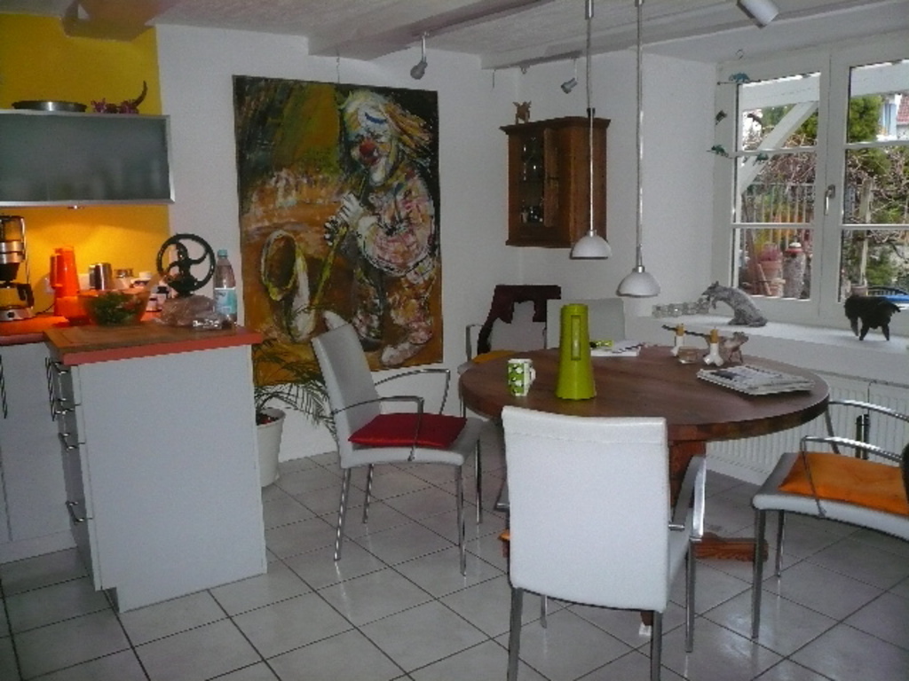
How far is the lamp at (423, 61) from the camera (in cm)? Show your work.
Opposite edges: (426, 35), (412, 79)
Physical span ≈ 21.8 cm
Span in pixels = √((426 − 412)² + (79 − 35)²) = 46 px
Focal length ≈ 740 px
Depth = focal length × physical span / span in pixels = 740 × 21.8 / 46 = 350.7 cm
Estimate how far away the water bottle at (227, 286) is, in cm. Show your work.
Opposite edges: (225, 249), (231, 322)
Physical span ≈ 27.6 cm
Span in pixels = √((231 − 225)² + (322 − 249)²) = 73 px
Depth = focal length × physical span / span in pixels = 740 × 27.6 / 73 = 279.8 cm
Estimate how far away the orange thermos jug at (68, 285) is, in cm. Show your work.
Opposite edges: (59, 247), (72, 323)
Physical span ≈ 33.6 cm
Span in pixels = √((72 − 59)² + (323 − 247)²) = 77 px
Depth = focal length × physical span / span in pixels = 740 × 33.6 / 77 = 322.9 cm
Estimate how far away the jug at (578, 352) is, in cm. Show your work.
Opposite edges: (575, 303), (575, 401)
Physical span ≈ 29.8 cm
Span in pixels = 401 − 303 = 98 px
Depth = focal length × physical span / span in pixels = 740 × 29.8 / 98 = 225.0 cm
